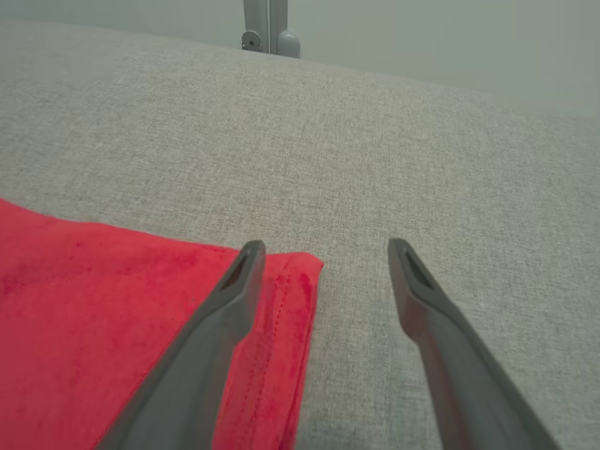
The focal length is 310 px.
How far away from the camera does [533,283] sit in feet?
0.501

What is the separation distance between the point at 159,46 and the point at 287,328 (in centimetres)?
24.6

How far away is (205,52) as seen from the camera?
0.244 m

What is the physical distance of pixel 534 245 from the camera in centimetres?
16.6

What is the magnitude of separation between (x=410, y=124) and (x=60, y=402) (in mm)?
234

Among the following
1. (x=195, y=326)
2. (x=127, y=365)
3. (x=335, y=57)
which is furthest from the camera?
(x=335, y=57)

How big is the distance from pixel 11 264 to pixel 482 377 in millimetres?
162

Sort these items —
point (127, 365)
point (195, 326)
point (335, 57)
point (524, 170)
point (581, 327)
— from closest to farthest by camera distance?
point (195, 326) < point (127, 365) < point (581, 327) < point (524, 170) < point (335, 57)

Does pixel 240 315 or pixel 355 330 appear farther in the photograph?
pixel 355 330

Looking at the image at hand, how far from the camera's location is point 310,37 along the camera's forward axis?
1.669ft

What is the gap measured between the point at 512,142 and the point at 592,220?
0.073 metres

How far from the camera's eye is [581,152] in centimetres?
21.9

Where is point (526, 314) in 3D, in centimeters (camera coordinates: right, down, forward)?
(11.0, 4.4, 14.3)

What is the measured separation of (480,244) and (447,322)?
0.362ft

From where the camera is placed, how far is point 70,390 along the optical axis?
0.109 metres

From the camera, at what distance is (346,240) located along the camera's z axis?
0.154 metres

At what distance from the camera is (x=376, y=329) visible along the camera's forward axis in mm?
133

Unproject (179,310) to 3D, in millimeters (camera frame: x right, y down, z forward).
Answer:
(-49, 35, 126)

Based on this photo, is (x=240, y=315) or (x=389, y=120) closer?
(x=240, y=315)

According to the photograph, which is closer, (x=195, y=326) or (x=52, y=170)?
(x=195, y=326)

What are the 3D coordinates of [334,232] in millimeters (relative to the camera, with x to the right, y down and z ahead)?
(17, 4, 156)

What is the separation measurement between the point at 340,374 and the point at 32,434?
107 mm

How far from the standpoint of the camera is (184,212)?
0.155 metres
